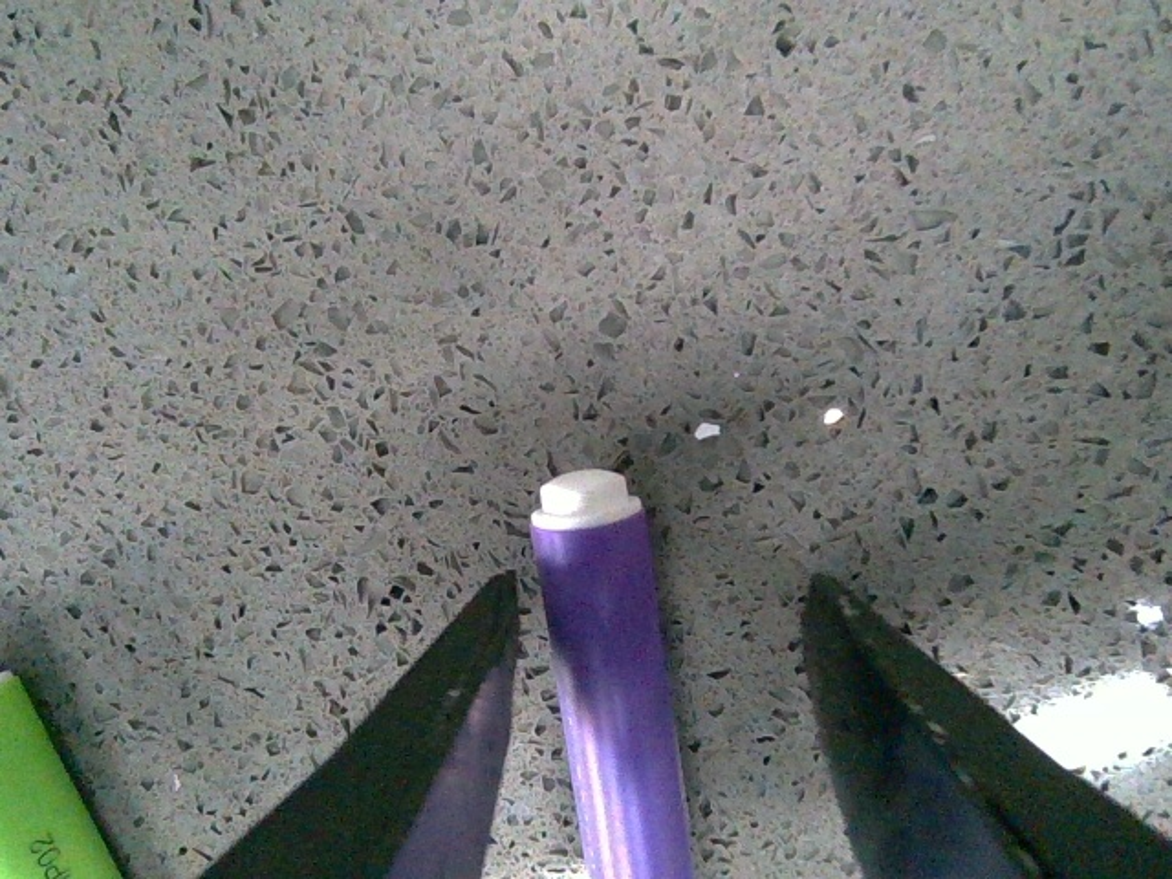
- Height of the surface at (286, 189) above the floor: 0.0 cm
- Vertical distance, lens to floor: 10.2 cm
